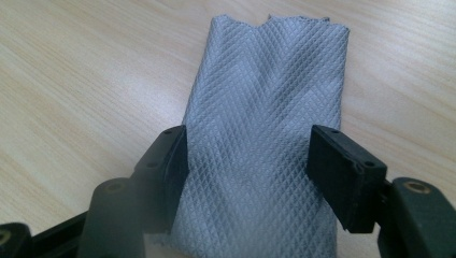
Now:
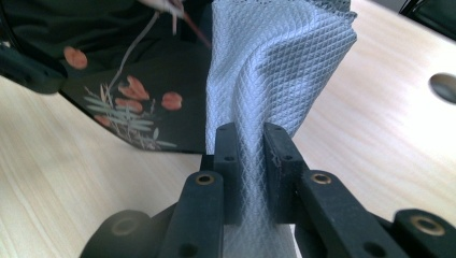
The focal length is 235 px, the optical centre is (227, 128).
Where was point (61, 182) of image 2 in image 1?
out of view
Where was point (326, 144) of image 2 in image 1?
out of view
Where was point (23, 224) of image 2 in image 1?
out of view
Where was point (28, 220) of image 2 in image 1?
out of view
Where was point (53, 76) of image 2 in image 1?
moved
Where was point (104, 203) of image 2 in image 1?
out of view
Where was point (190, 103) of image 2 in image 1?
out of view
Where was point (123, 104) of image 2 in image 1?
out of view
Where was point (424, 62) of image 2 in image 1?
out of view
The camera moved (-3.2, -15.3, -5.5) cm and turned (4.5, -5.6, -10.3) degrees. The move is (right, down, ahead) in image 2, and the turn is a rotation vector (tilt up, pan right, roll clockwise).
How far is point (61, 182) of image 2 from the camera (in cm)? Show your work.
Same point in image 1: out of view, so can't triangulate
Depth ≈ 23.0 cm
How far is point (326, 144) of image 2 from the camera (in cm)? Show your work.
Same point in image 1: out of view, so can't triangulate
Depth ≈ 25.1 cm
